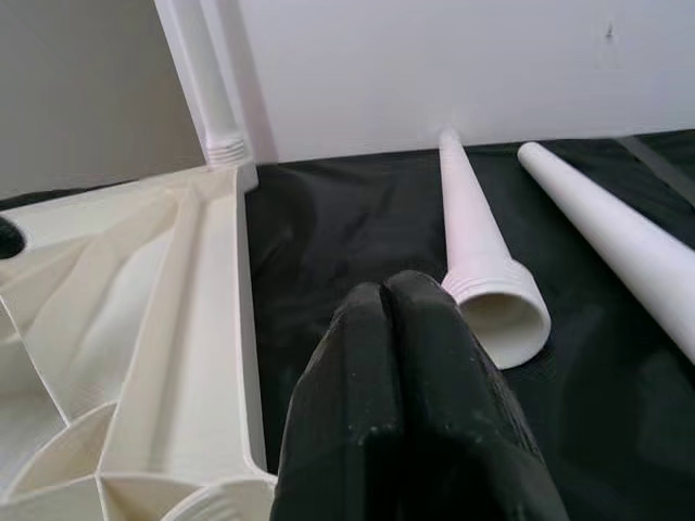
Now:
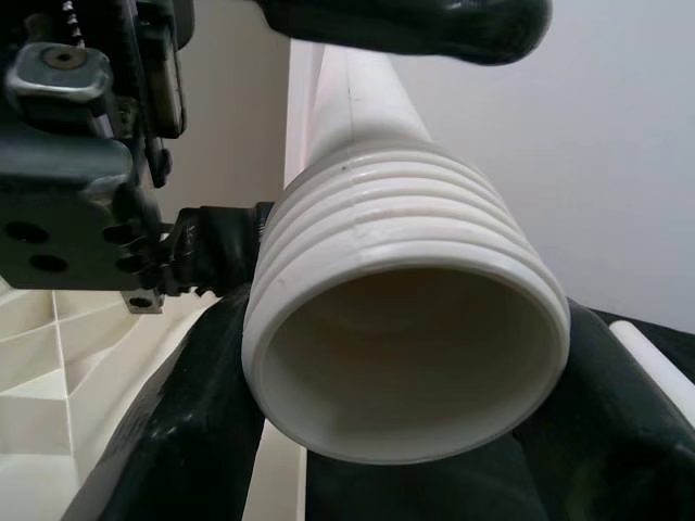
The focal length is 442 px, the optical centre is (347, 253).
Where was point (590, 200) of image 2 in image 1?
[482, 40]
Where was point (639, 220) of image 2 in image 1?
[530, 48]
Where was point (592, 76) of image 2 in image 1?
out of view
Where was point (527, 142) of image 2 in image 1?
out of view
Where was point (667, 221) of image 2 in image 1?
[555, 41]
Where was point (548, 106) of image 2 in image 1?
out of view
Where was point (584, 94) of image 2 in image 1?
out of view
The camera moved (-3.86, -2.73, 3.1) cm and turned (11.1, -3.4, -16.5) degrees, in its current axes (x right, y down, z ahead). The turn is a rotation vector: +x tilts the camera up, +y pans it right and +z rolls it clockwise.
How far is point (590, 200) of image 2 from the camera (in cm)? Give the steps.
In image 1: (482, 40)
Lens distortion: small
With the camera's turn undone = (482, 40) rotated by (-11.1, 3.4, 16.5) degrees = (543, 181)
Shift in x = 543 − 590 = -47 px
Pixels from centre = 543 − 347 = 196 px
Depth = (focal length × move right − pixels from centre × move ahead) ÷ shift = (442 × (-3.86) − 196 × 3.1) ÷ (-47) = (-1706.12 − 607.6) ÷ (-47) = -2313.72 ÷ (-47) = 49.2 cm
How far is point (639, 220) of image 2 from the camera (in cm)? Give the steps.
In image 1: (530, 48)
Lens distortion: small
With the camera's turn undone = (530, 48) rotated by (-11.1, 3.4, 16.5) degrees = (588, 200)
Shift in x = 588 − 639 = -51 px
Pixels from centre = 588 − 347 = 241 px
Depth = (focal length × move right − pixels from centre × move ahead) ÷ shift = (442 × (-3.86) − 241 × 3.1) ÷ (-51) = (-1706.12 − 747.1) ÷ (-51) = -2453.22 ÷ (-51) = 48.1 cm
